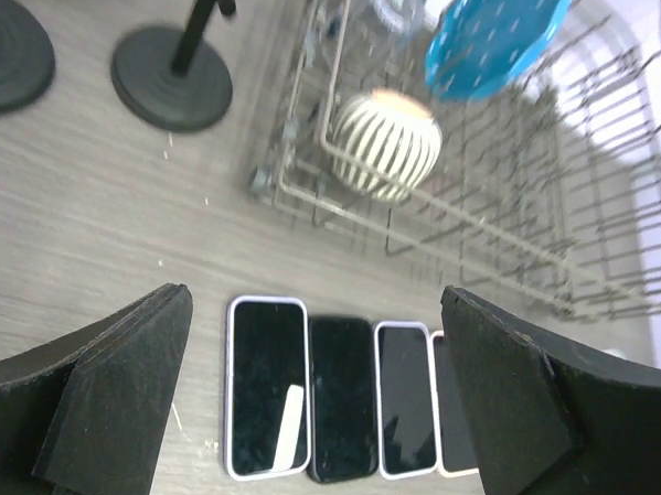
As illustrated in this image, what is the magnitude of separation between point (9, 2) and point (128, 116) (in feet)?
0.39

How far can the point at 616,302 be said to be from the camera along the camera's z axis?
0.73m

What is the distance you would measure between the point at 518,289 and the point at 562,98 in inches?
16.24

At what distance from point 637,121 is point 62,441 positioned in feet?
3.35

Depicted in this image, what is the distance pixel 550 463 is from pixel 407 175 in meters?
0.32

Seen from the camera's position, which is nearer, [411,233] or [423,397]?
[423,397]

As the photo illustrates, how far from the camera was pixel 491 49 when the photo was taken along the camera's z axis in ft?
1.60

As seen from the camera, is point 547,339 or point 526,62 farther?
point 526,62

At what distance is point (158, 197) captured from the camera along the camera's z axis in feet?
1.24

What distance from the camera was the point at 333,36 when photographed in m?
0.39

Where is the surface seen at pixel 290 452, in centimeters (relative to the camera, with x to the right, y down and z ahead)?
(-3.4, 17.7, 37.2)

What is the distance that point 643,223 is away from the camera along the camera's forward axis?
0.87 metres

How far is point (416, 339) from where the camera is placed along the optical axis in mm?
473

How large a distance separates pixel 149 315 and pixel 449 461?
433 millimetres

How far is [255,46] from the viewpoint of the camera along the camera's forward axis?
18.75 inches

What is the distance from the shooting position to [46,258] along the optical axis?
32.4 centimetres

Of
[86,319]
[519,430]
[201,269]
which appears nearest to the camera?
[519,430]

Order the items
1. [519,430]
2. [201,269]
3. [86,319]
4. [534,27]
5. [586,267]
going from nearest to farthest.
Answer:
[519,430] → [86,319] → [201,269] → [534,27] → [586,267]

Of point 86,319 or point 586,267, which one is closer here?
point 86,319

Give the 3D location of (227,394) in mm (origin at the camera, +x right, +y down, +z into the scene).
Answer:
(-86, 122, 360)

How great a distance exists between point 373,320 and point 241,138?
0.23m

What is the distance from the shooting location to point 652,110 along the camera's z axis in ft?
2.60

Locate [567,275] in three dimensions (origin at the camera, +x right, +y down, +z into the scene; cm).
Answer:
(36.7, 4.3, 67.1)
